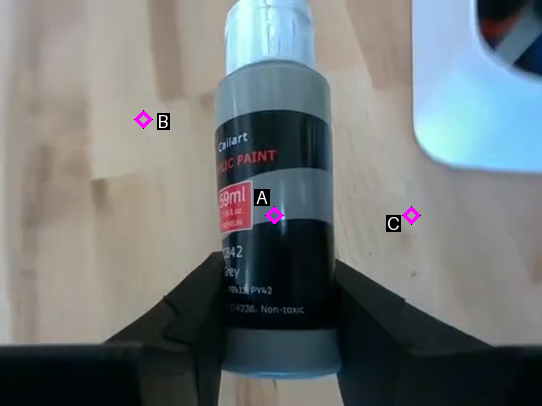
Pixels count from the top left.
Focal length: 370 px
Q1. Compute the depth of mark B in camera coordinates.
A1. 220 mm

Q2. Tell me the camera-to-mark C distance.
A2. 199 mm

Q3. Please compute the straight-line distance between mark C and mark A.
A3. 136 mm

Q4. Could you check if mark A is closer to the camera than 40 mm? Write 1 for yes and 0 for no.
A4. 0

